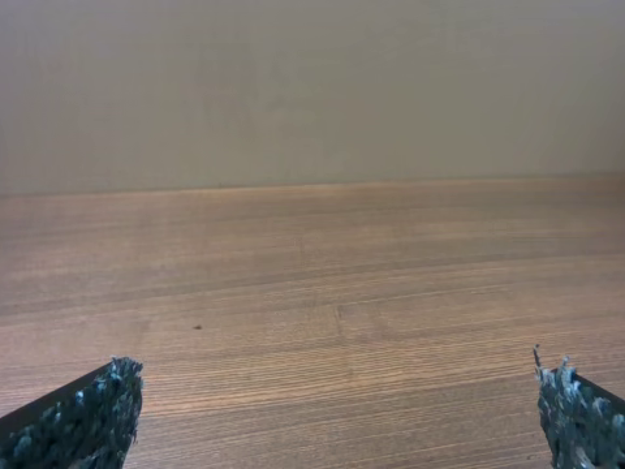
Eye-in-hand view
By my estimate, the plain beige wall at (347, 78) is 56.6 centimeters from the camera.
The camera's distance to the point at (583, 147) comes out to 65.2 centimeters.
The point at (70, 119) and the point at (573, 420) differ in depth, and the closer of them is the point at (573, 420).
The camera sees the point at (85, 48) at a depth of 52.1 centimeters.
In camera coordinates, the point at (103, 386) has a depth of 8.4 centimeters.
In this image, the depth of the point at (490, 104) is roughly 60.1 centimeters.
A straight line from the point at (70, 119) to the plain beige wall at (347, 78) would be 35.8 centimeters long.
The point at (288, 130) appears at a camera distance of 59.3 centimeters.
